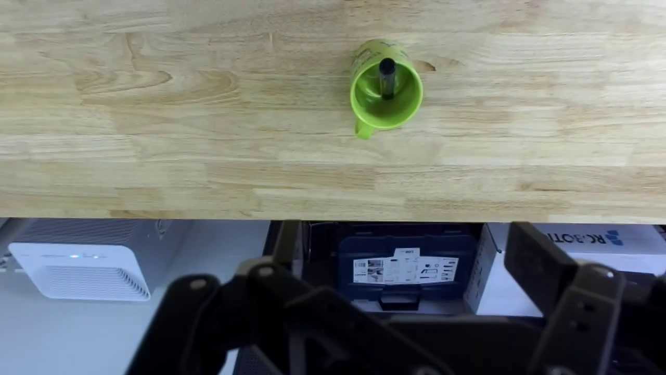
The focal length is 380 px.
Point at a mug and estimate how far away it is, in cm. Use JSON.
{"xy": [382, 113], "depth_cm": 50.0}
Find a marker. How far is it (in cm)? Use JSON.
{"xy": [387, 64], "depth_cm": 41.2}
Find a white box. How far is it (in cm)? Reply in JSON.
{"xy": [625, 246], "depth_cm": 92.1}
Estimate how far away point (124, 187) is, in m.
0.66
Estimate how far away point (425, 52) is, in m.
0.51
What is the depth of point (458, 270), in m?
1.08
